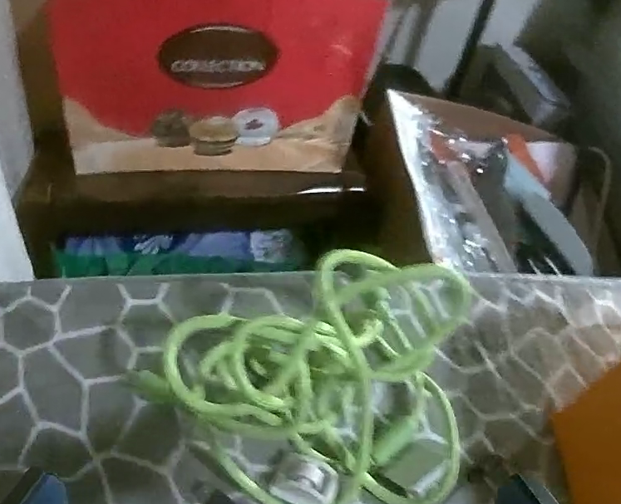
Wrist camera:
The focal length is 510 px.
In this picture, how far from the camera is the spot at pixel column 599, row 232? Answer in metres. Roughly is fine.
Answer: 0.69 metres
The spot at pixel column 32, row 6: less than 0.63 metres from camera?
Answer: yes
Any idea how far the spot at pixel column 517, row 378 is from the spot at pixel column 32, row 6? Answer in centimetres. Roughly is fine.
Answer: 58 centimetres
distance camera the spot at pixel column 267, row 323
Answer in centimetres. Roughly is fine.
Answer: 19 centimetres
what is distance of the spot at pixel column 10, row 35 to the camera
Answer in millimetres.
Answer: 468 millimetres
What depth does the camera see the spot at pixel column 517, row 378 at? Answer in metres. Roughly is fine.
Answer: 0.27 metres
